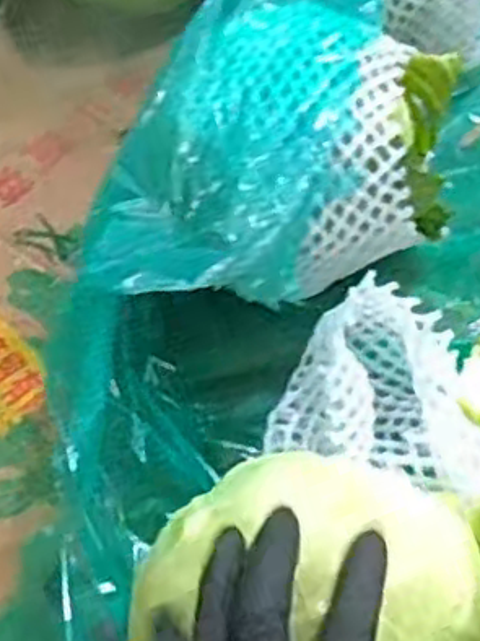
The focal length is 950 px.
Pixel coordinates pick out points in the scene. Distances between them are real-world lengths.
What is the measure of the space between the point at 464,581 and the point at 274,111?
0.25 metres

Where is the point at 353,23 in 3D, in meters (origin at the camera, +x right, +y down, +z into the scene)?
(0.065, -0.171, 0.530)

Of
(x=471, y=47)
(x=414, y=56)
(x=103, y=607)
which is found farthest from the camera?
(x=471, y=47)

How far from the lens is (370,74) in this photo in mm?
511

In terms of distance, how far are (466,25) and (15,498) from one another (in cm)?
42.8

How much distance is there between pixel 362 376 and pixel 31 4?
44.0cm

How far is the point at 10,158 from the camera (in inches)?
26.76

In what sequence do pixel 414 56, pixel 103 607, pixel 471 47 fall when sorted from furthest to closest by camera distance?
pixel 471 47 → pixel 414 56 → pixel 103 607

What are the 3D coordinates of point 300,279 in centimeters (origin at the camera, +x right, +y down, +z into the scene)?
(3.3, -2.3, 51.0)

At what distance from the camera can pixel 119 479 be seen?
533mm

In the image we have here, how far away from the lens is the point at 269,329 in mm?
592

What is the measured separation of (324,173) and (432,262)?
0.14 metres

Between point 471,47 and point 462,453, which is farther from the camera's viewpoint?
point 471,47

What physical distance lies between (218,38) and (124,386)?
206 mm

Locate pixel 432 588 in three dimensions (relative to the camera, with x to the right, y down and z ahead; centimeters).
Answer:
(7.4, 10.3, 37.4)

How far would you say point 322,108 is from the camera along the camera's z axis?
49.6 cm

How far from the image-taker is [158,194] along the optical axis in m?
0.47

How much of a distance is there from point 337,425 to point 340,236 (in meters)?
0.10

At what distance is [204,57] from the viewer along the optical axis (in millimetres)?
516

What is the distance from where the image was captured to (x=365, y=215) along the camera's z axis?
50.7cm

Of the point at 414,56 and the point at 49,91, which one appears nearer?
the point at 414,56

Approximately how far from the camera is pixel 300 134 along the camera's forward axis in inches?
19.22
